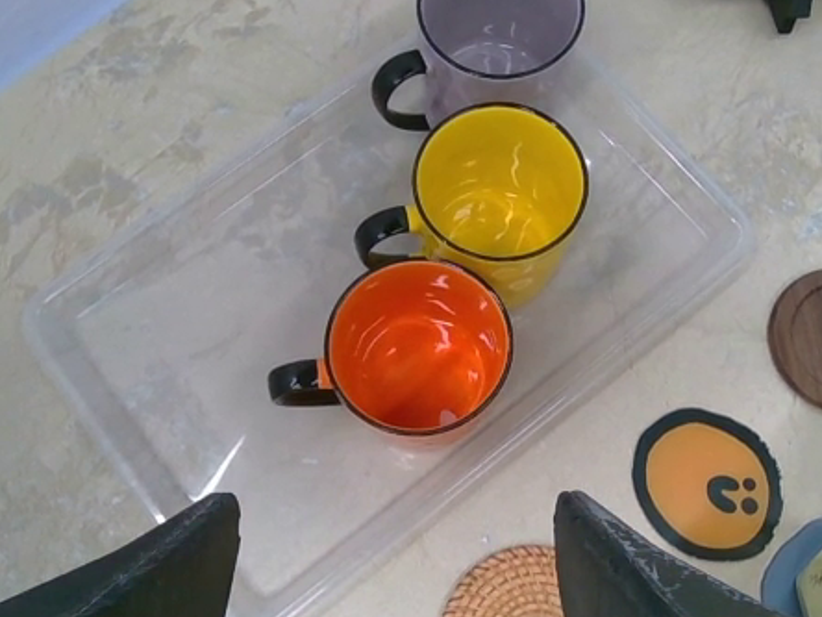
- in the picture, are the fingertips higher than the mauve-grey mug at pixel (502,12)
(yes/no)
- no
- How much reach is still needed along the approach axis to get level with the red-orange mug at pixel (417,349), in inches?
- ~8 inches
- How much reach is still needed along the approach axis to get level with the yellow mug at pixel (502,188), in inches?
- ~12 inches
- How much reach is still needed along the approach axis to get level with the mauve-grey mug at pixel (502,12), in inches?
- ~15 inches
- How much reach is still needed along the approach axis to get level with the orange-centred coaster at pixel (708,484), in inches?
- ~6 inches
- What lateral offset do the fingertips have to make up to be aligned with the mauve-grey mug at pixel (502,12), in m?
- right by 0.05 meters
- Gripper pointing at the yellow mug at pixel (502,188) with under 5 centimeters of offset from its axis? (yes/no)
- no
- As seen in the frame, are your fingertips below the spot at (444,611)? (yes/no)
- no
